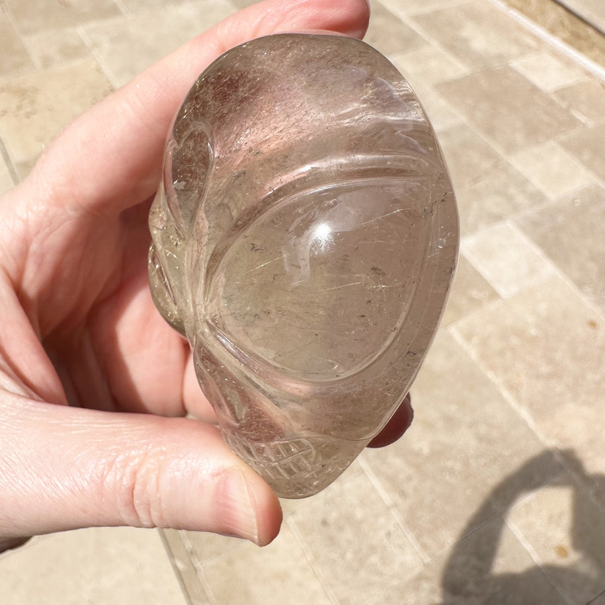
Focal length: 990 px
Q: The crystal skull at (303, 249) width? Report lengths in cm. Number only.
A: 5.9
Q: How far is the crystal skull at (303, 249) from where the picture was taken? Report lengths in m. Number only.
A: 0.187
